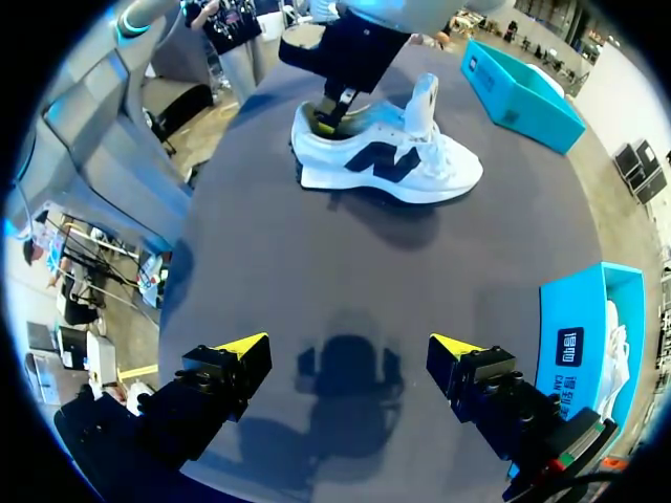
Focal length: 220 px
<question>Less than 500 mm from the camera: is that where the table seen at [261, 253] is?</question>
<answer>Yes.</answer>
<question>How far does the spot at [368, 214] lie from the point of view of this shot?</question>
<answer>314 mm.</answer>
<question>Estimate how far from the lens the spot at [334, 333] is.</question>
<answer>265 mm.</answer>
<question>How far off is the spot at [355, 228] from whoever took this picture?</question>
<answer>307 mm.</answer>
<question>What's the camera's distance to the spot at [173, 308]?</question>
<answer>274 mm.</answer>
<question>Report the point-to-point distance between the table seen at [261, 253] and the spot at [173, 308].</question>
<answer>193 mm.</answer>
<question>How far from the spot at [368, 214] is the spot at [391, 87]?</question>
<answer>389 mm.</answer>
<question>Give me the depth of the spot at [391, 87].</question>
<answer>425 mm.</answer>
